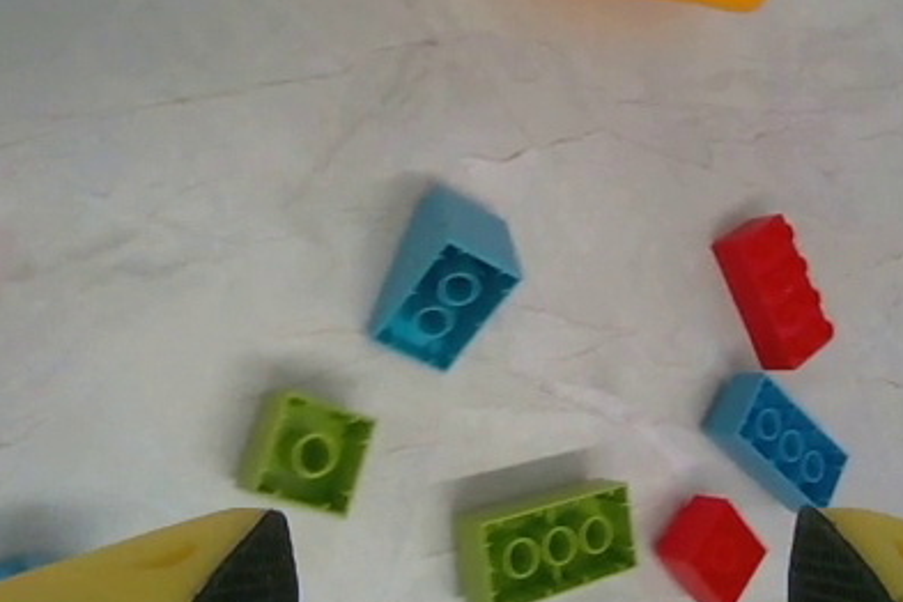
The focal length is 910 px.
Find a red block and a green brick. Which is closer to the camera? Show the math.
Red block: at (711, 548), depth ≈ 35.2 cm
Green brick: at (536, 548), depth ≈ 31.2 cm
Comparison: 31.2 < 35.2
Answer: green brick
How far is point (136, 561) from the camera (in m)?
0.076
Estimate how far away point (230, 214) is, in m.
0.293
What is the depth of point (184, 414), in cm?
27.7
